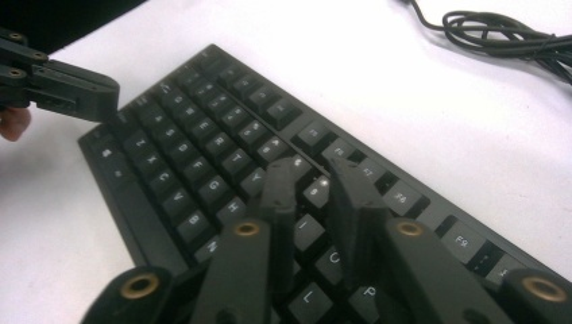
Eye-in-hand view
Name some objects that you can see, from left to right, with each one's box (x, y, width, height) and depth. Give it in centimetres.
- black keyboard: [80, 45, 469, 278]; 17.3 cm
- coiled black cable: [409, 0, 163, 85]; 19.4 cm

